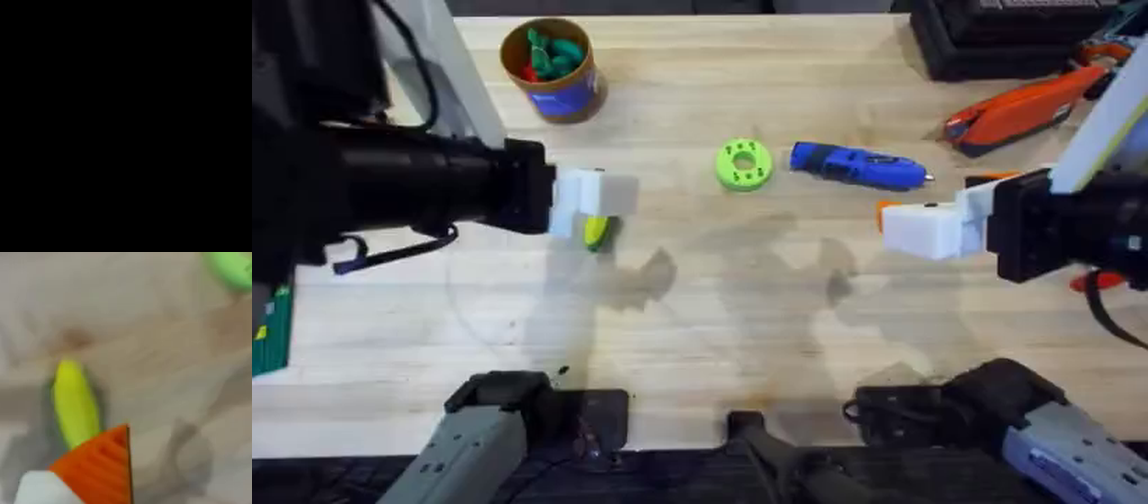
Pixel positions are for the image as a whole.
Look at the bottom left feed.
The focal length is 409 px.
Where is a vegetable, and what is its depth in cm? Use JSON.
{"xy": [73, 406], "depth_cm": 32.7}
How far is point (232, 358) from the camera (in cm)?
40.4
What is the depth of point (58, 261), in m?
0.358
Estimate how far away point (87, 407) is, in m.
0.329
